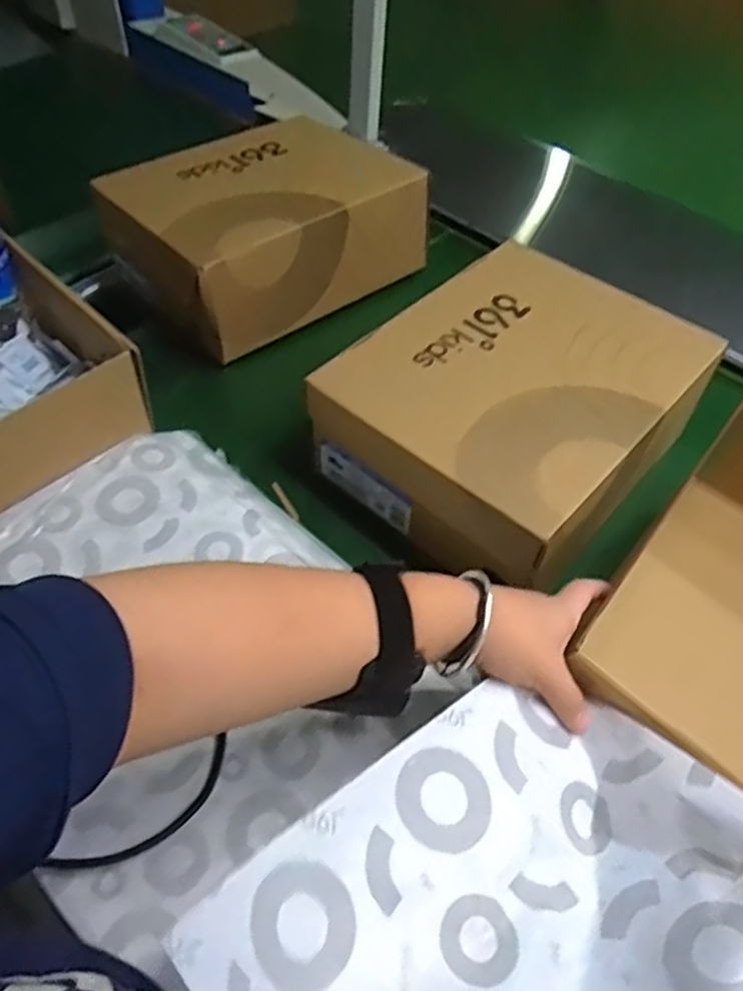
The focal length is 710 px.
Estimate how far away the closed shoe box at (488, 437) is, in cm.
62.6
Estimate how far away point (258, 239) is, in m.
0.714
